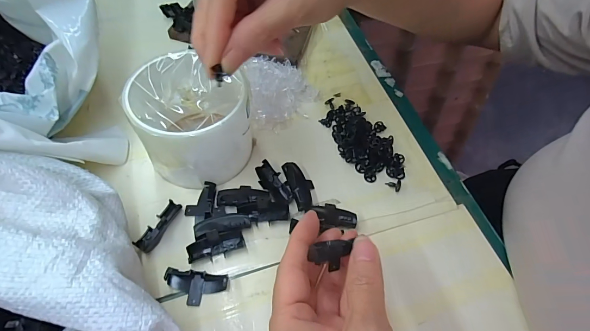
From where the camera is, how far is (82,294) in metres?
0.155

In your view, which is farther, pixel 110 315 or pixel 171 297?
pixel 171 297

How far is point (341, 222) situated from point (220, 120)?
12.0 centimetres

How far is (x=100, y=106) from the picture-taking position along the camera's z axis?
1.026 feet

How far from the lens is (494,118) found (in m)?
1.414

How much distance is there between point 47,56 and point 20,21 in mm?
72

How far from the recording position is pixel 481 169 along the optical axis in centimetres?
131.5

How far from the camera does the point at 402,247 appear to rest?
0.821ft

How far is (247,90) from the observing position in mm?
237

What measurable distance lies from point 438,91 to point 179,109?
881 millimetres

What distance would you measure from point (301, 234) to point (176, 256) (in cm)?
10.1

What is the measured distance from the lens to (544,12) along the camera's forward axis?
267 millimetres

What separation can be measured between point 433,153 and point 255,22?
208mm

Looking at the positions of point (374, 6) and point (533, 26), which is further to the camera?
point (533, 26)

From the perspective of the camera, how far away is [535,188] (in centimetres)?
25.0

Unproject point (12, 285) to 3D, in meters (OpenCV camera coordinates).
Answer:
(-0.132, 0.056, 0.152)

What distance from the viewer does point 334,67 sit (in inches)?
14.19

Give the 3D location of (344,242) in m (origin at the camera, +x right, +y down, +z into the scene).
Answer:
(0.031, 0.047, 0.199)

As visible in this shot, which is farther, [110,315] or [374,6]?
[374,6]

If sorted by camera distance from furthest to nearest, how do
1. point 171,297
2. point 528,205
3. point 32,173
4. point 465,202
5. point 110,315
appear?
point 465,202 > point 528,205 > point 171,297 > point 32,173 > point 110,315

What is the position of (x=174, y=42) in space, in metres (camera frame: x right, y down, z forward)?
(-0.137, -0.140, 0.368)

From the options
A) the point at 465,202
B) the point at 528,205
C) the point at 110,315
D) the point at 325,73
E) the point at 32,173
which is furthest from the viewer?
the point at 325,73

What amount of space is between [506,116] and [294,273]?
154.4 cm
